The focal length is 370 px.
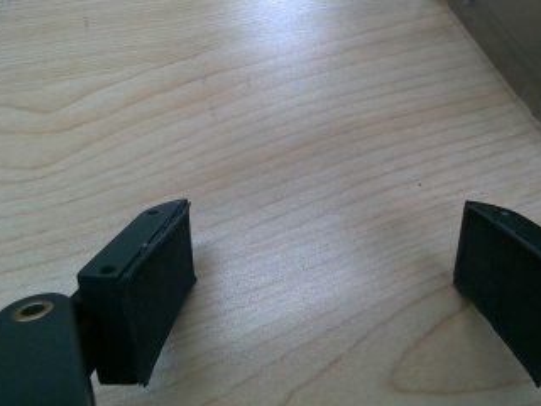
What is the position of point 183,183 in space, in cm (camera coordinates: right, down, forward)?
(-2.8, -0.6, 12.1)

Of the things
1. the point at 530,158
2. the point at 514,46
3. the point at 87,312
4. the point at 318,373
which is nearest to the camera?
the point at 87,312

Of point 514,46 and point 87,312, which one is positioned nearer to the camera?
point 87,312

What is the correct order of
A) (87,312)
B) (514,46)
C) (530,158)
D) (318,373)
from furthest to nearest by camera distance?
(514,46)
(530,158)
(318,373)
(87,312)

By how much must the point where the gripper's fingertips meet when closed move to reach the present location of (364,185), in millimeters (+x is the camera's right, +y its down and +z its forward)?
(14, -13, 4)

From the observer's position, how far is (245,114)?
13.3 centimetres

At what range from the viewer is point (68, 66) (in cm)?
15.0

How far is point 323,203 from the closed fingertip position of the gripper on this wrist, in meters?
0.008

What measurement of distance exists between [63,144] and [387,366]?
0.409 ft

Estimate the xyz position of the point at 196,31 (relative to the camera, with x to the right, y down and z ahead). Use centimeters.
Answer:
(-3.1, -7.2, 15.6)

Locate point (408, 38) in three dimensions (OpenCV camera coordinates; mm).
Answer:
(58, -69, 149)

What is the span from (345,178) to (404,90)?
0.153 ft

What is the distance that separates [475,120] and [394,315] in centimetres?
7.8

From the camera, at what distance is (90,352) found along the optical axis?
0.217ft

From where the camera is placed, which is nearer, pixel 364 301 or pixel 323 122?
pixel 364 301

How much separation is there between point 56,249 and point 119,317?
0.058m

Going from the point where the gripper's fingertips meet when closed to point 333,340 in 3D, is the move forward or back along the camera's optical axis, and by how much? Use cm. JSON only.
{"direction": "back", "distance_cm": 1.8}

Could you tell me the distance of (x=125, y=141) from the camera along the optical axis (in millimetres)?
130

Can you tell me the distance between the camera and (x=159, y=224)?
0.082 metres

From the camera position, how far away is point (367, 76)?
0.140 metres

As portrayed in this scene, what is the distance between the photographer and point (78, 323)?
0.217ft

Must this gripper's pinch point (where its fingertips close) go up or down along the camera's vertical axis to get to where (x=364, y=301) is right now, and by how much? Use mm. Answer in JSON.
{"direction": "down", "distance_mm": 20}

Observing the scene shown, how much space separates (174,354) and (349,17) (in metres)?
0.146

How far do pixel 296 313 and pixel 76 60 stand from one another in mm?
132

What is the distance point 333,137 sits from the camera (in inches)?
4.98

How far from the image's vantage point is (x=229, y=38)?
153mm
